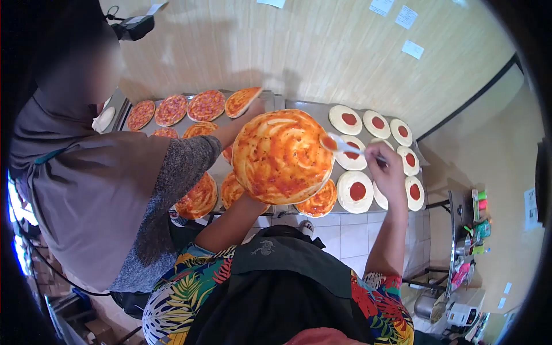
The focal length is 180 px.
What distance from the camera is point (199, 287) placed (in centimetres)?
18.8

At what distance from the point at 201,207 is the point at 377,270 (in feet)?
1.982

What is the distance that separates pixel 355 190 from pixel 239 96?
2.330 feet

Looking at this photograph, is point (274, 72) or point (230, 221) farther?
point (274, 72)

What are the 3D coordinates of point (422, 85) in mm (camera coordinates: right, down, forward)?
(811, -544, 636)

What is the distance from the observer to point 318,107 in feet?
3.103

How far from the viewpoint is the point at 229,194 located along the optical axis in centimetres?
64.5

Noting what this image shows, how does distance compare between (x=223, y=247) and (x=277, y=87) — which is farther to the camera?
(x=277, y=87)

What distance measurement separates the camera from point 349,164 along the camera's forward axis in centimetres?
81.0

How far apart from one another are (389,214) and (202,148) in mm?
437

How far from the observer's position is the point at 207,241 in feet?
1.102

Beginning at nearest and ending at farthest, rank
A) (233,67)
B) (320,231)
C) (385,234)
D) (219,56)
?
(385,234)
(219,56)
(233,67)
(320,231)

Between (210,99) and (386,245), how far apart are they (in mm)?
910

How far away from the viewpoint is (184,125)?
2.426 feet

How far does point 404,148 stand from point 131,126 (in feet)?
5.253

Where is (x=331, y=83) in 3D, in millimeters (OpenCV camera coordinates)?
(269, -507, 785)

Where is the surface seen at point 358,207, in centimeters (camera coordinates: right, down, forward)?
(36.1, 12.0, 74.4)

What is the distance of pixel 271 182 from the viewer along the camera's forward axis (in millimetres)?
341

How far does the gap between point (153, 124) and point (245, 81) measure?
1.763 feet

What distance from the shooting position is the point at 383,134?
0.882 m

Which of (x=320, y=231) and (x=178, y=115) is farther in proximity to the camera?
(x=320, y=231)

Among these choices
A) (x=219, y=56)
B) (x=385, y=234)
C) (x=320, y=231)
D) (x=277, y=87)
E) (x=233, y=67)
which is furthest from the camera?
(x=320, y=231)

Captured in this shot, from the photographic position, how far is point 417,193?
804 millimetres
